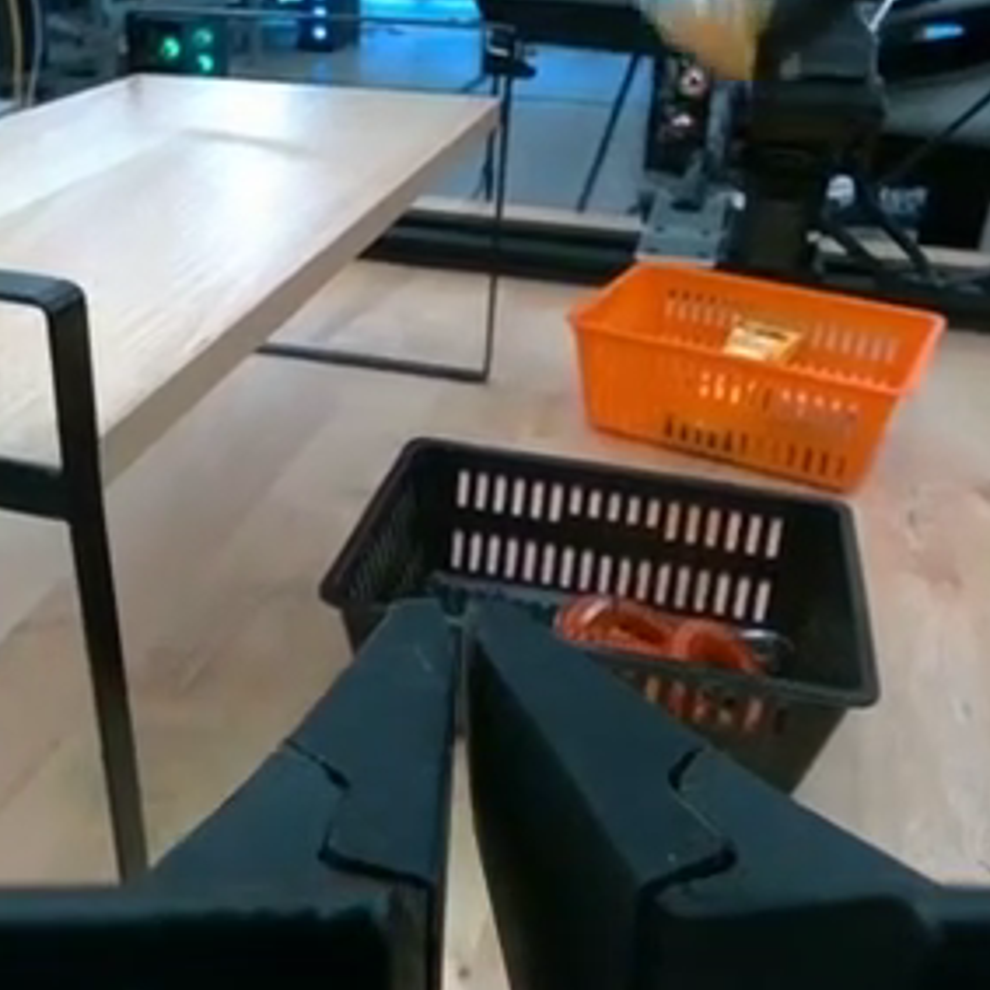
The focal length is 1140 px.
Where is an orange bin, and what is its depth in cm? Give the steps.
Position in the image: (788, 414)
Opposite edges: (577, 342), (897, 404)
Span in pixels = sqrt((897 - 577)**2 + (404 - 342)**2) = 326 px
Actual span ~ 14.2 cm
Depth = focal length * actual span / span in pixels = 1140 * 14.2 / 326 = 49.7 cm
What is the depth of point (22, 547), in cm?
46.5
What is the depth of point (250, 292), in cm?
30.1
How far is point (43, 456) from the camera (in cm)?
21.8
